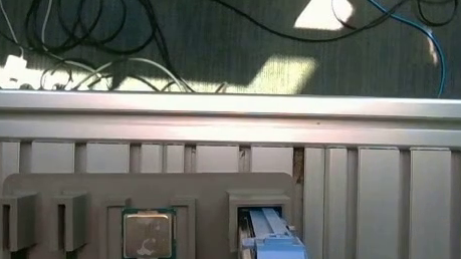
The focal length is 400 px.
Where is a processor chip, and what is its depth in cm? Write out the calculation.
Position in the image: (148, 228)
Opposite edges: (123, 235), (173, 235)
Size in pixels = 173 - 123 = 50 px
Actual size ≈ 3.4 cm
Distance from the camera = focal length * actual size / size in pixels = 400 * 3.4 / 50 = 27.2 cm
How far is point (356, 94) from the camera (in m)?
1.117
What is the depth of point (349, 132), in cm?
29.4
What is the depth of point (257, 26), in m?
1.114
